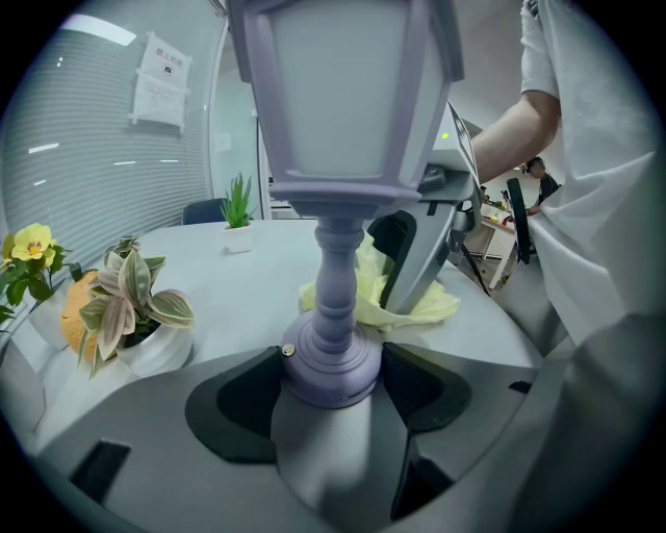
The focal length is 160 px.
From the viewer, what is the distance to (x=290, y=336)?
0.349 feet

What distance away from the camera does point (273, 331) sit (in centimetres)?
12.6

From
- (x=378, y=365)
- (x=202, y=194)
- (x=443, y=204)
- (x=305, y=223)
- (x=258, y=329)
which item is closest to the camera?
(x=378, y=365)

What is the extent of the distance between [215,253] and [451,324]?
0.378m

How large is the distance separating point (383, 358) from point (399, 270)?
63 millimetres

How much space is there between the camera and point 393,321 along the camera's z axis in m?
0.103

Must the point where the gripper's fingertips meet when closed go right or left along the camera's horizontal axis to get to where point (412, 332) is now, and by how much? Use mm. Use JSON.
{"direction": "right", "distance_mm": 66}

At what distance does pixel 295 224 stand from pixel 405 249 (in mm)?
383

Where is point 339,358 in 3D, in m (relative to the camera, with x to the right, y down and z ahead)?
(0.004, 0.051, 0.080)

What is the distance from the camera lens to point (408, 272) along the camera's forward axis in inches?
4.17

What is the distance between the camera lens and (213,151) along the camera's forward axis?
75.2cm

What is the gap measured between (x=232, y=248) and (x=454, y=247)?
33.5 cm

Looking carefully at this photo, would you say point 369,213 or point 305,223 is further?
point 305,223

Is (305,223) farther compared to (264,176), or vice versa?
(264,176)

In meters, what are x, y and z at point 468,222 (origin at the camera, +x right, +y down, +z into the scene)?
(0.132, -0.045, 0.121)

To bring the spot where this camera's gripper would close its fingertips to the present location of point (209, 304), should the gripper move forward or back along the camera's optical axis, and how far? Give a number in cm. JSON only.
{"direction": "forward", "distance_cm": 3.5}

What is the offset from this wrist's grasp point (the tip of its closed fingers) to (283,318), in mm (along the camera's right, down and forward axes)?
(-55, -6, 31)

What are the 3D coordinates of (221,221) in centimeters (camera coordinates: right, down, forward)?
(-60.3, -25.3, 72.4)

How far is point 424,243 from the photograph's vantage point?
0.343ft

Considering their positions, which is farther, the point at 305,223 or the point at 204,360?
the point at 305,223

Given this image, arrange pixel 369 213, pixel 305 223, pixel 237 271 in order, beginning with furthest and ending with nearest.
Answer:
pixel 305 223, pixel 237 271, pixel 369 213

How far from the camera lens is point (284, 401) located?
0.243 feet

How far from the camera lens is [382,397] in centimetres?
8.0

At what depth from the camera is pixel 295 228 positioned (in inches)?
16.00

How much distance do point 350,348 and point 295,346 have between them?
0.120ft

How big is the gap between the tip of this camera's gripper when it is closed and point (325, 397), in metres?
0.042

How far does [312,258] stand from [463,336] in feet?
0.742
